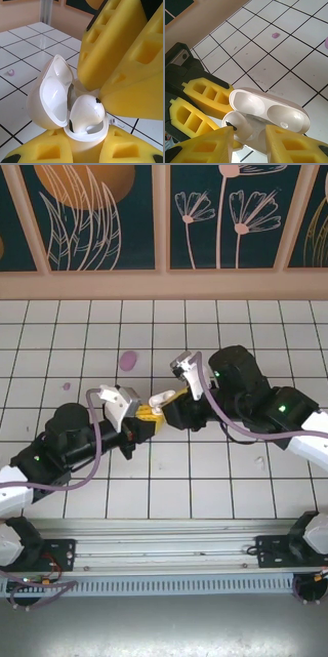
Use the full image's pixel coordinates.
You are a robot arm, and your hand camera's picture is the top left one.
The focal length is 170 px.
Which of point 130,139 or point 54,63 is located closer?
point 130,139

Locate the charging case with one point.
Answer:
(87, 135)

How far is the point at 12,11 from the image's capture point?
686mm

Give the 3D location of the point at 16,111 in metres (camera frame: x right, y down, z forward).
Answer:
(-0.153, 0.070, 0.394)

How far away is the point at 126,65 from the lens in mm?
70

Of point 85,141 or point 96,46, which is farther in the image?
point 96,46

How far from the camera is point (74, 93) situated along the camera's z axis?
4.02 inches

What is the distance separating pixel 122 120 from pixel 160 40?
0.40 meters

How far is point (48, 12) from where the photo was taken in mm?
827

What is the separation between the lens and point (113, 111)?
80mm

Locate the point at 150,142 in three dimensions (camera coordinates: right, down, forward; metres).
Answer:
(0.162, 0.144, 0.403)

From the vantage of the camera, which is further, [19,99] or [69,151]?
[19,99]

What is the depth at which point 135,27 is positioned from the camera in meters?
0.10

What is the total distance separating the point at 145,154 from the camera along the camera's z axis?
0.208 feet

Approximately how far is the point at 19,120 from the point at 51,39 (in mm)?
418

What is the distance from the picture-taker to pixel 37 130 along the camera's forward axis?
36.8 centimetres

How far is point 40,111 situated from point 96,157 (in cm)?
3.4

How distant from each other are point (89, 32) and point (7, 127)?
32.7cm
